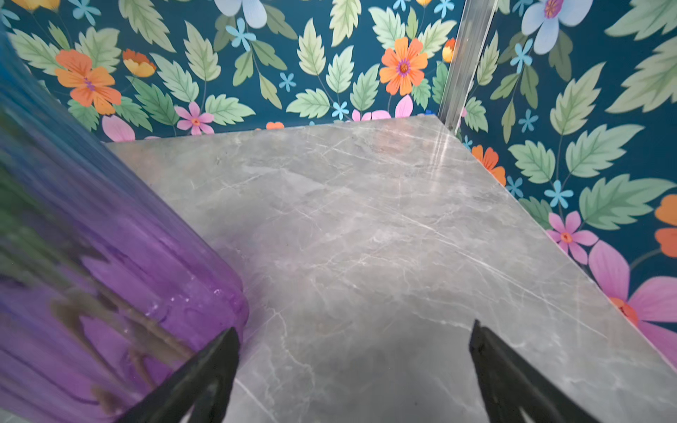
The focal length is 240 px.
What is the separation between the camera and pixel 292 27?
348 mm

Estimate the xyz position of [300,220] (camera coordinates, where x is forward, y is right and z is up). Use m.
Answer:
(0.272, -0.055, -0.015)

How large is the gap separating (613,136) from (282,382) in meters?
0.38

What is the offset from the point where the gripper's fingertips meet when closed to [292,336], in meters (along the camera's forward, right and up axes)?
(0.092, -0.045, -0.045)

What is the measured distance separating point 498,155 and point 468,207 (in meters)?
0.15

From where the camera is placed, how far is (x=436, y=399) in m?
0.16

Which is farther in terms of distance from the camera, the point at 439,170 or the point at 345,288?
the point at 439,170

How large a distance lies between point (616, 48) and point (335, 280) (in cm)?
35.5

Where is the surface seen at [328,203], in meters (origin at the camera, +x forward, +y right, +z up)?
(0.291, -0.024, 0.004)

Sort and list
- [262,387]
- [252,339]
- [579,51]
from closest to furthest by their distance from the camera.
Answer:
1. [262,387]
2. [252,339]
3. [579,51]

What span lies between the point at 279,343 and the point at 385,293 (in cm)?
9.5

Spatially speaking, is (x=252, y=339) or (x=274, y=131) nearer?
(x=252, y=339)

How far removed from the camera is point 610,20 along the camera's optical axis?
0.792 feet

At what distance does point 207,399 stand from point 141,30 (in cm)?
44.0

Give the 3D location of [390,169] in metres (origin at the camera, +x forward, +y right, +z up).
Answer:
(0.342, 0.060, 0.050)

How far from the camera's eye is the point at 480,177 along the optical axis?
0.33 meters

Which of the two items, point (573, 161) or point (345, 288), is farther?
point (573, 161)

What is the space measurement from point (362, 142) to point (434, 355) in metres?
0.30

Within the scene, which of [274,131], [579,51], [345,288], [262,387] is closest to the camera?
[262,387]

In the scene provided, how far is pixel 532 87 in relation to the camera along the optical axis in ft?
1.07

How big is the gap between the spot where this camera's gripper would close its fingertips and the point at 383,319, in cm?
11.2

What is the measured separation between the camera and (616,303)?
0.25 m

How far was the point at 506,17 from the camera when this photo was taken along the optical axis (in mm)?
355

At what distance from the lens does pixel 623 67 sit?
0.768 ft

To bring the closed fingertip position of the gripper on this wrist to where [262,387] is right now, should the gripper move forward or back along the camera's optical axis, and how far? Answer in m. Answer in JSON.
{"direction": "forward", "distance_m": 0.069}

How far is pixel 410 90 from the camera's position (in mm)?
435

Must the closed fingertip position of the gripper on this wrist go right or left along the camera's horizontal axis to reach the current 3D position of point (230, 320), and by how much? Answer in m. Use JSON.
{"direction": "left", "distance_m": 0.087}
